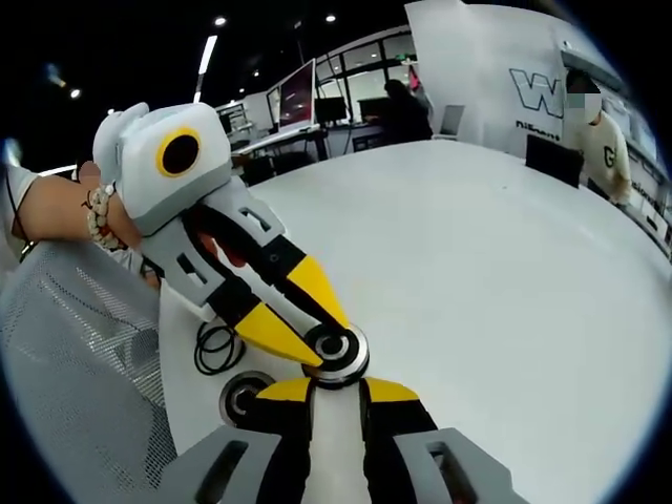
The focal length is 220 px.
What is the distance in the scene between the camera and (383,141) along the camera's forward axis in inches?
73.13

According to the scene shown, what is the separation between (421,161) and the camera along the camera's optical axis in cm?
51.3

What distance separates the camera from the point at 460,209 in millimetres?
276

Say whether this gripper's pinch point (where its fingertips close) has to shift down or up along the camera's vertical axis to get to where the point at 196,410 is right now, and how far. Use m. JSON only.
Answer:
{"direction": "down", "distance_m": 0.038}

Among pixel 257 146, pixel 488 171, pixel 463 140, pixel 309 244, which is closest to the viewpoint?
pixel 309 244

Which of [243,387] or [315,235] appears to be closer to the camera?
[243,387]

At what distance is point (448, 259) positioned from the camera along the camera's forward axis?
197mm

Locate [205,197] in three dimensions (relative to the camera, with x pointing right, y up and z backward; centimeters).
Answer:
(-8.9, 4.8, -12.5)

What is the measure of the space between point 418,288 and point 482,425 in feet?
0.39

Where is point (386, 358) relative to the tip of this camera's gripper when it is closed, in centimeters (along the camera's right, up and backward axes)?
(2.7, 0.4, -0.7)

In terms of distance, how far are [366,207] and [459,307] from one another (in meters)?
0.20

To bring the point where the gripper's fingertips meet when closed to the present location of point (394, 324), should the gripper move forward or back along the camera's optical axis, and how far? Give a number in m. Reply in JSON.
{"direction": "forward", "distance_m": 0.026}

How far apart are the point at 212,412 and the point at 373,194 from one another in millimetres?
352

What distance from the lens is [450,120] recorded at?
1604mm

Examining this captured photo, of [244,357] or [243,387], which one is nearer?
[243,387]

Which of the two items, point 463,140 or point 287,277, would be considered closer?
point 287,277

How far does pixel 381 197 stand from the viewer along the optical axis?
0.33 meters

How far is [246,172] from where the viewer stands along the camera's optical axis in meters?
3.10

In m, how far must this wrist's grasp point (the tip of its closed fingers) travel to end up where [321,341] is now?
0.02

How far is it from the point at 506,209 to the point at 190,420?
0.45 meters

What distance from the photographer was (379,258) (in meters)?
0.21

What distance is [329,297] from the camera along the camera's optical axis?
12.7 cm

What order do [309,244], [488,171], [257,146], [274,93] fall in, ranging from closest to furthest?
[309,244] → [488,171] → [257,146] → [274,93]

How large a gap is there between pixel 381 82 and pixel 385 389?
3.99m

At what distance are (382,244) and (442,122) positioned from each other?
239.9 cm

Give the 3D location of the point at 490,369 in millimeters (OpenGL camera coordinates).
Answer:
(99, -65, -108)

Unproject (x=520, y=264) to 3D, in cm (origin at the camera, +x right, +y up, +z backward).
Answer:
(19.0, 0.5, -17.5)
